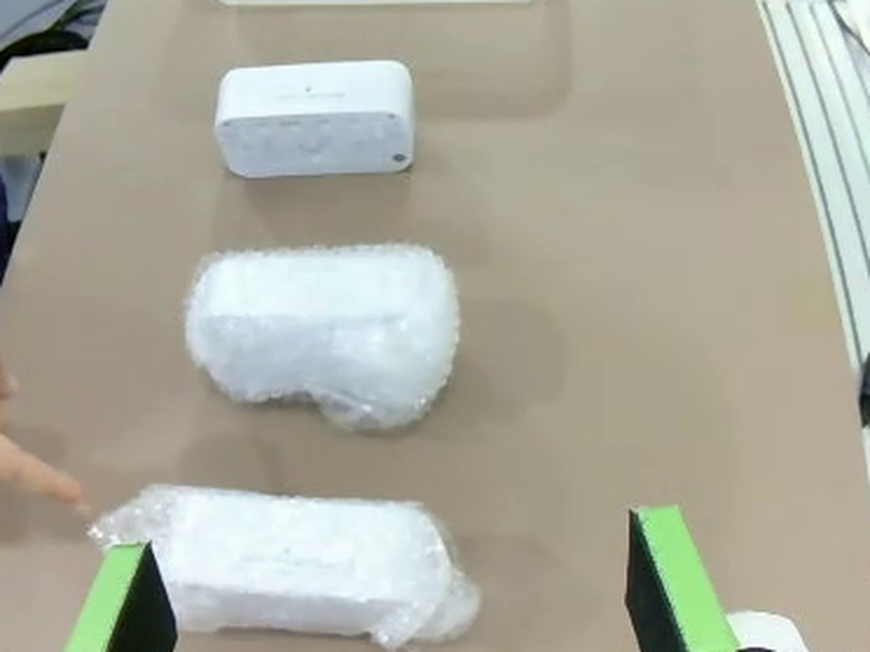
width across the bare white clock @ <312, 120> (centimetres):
8.1
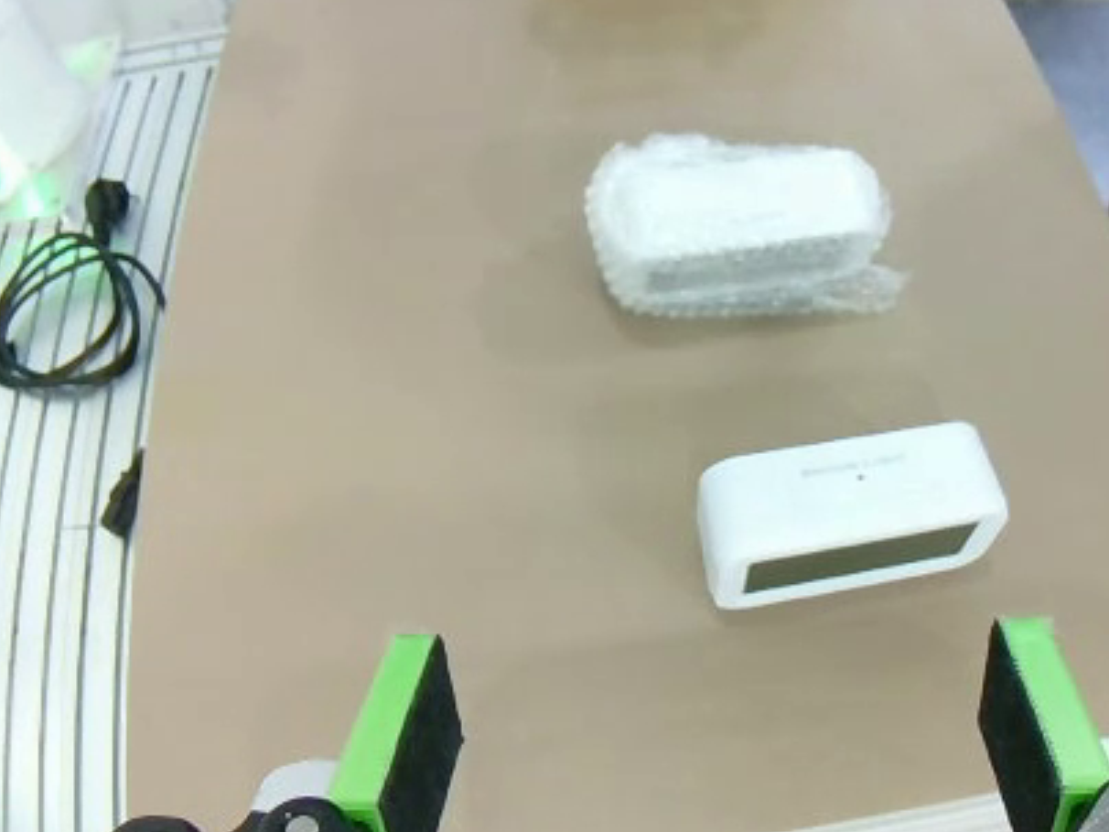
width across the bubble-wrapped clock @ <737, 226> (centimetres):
9.8
